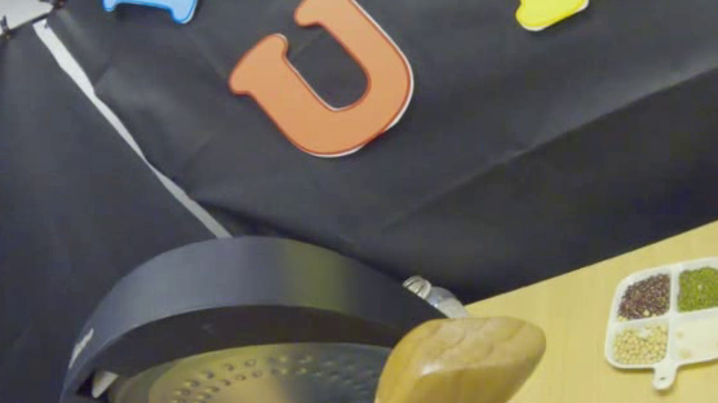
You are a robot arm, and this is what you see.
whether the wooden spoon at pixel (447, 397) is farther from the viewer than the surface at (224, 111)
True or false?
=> false
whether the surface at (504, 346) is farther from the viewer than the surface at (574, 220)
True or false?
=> false
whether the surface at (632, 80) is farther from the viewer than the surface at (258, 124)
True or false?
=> false
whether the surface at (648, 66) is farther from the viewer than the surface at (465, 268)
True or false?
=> false
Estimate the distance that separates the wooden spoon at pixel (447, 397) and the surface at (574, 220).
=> approximately 0.621 m
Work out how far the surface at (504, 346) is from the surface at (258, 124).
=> approximately 0.719 m
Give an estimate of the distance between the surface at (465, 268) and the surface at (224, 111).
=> approximately 0.550 m
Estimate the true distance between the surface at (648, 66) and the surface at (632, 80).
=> approximately 0.039 m
